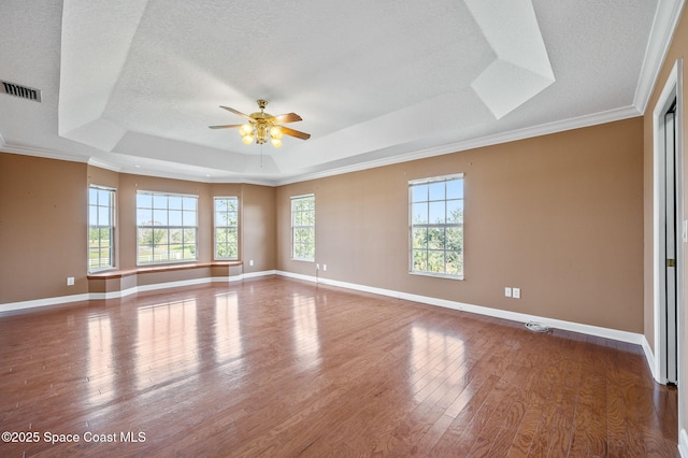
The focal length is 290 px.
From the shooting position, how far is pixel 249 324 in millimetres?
4031

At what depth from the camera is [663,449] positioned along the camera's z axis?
5.63 ft

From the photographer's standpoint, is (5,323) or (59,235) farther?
(59,235)

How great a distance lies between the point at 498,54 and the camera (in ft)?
8.69

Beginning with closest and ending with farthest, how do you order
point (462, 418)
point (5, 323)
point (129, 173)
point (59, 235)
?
point (462, 418)
point (5, 323)
point (59, 235)
point (129, 173)

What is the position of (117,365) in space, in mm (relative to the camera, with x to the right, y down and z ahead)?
(-2146, 1289, 2797)

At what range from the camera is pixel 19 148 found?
4.61 meters

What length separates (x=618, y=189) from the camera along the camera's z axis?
332 centimetres

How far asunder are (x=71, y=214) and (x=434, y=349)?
6.23 metres

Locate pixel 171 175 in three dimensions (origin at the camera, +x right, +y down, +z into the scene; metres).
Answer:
(-3.94, -1.22, 6.74)

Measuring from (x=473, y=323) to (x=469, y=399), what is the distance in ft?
6.42

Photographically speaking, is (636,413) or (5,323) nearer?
(636,413)

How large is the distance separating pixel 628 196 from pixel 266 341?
4.38 metres

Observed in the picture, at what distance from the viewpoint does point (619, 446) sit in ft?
5.74

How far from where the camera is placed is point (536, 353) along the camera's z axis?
3.03m

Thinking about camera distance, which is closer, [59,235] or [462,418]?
[462,418]

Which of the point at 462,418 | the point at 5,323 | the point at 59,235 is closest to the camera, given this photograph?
the point at 462,418

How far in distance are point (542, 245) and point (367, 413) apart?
319 centimetres

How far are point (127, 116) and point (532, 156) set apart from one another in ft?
18.0

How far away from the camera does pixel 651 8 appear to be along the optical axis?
1817 millimetres

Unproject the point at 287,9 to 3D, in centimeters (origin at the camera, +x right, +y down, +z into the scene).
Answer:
(-40, -155, 209)

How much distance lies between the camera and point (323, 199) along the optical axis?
22.5 feet

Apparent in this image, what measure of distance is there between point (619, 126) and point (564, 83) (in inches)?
48.1
